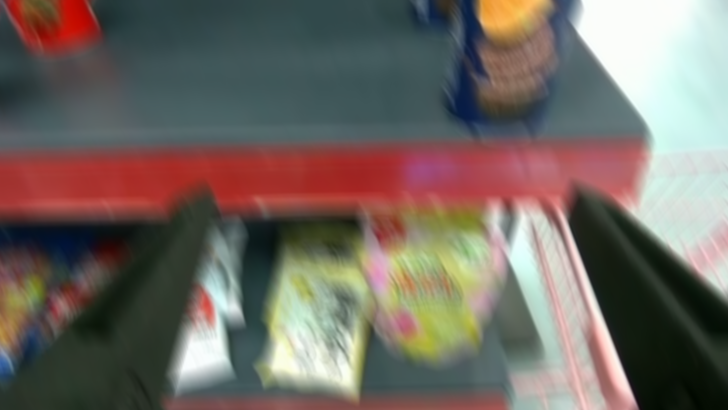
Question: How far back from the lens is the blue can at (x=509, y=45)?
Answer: 10.0 inches

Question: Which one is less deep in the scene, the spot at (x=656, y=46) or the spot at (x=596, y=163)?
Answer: the spot at (x=596, y=163)

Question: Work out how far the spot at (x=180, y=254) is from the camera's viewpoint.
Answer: 3.9 inches

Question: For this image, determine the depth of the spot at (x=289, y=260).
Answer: 28.3 inches

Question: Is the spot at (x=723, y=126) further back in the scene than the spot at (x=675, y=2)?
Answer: no

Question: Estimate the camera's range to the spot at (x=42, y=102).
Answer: 13.3 inches

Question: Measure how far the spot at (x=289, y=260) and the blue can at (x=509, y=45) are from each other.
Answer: 21.1 inches

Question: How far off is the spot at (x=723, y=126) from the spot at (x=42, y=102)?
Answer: 91.3 inches

